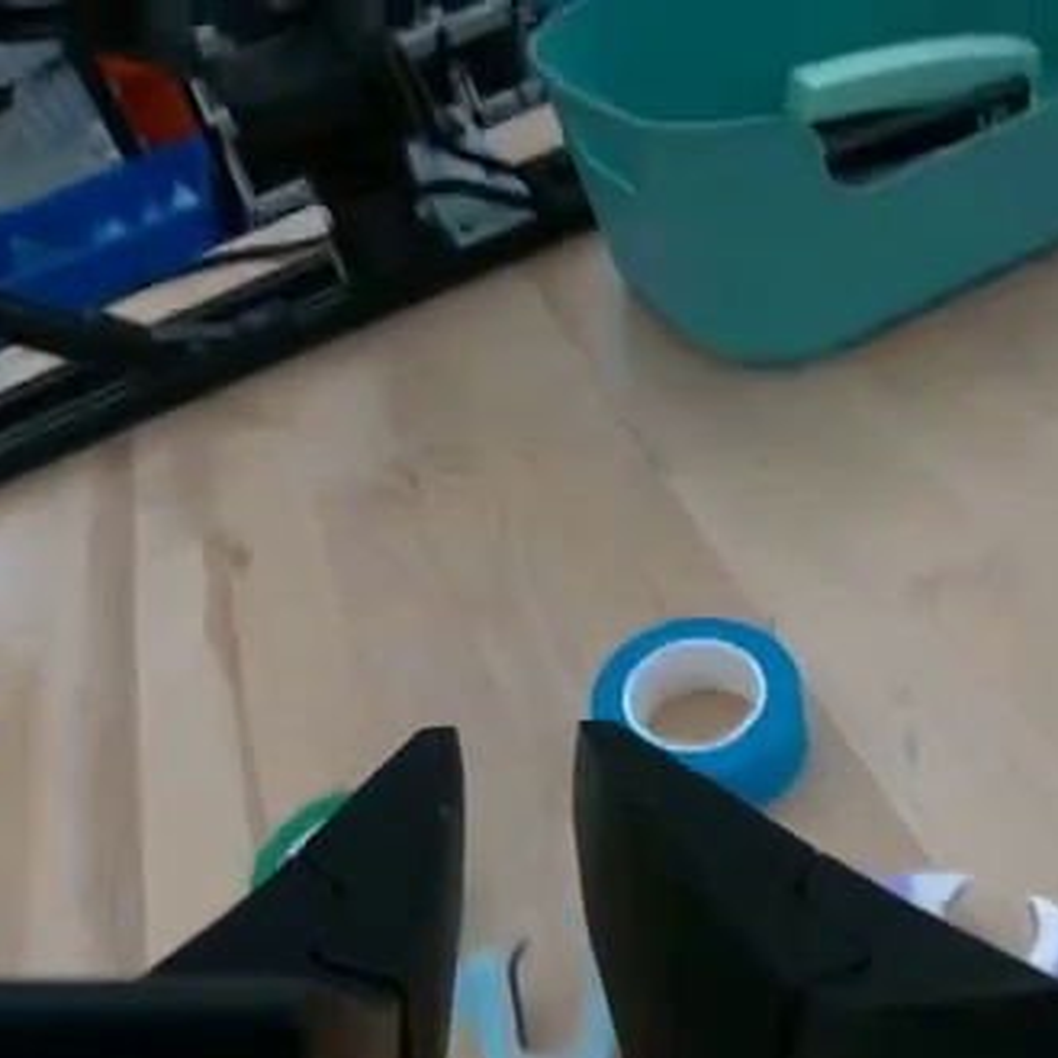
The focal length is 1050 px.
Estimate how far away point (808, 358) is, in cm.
44.3
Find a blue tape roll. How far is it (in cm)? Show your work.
Position in the image: (699, 654)
Endpoints: (626, 645), (806, 744)
Apparent size = sqrt((806 - 626)^2 + (744 - 645)^2) = 205 px
Real size ≈ 6.2 cm
Depth = focal length * real size / apparent size = 1050 * 6.2 / 205 = 31.8 cm
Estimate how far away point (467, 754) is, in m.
0.361
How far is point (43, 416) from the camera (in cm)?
59.8
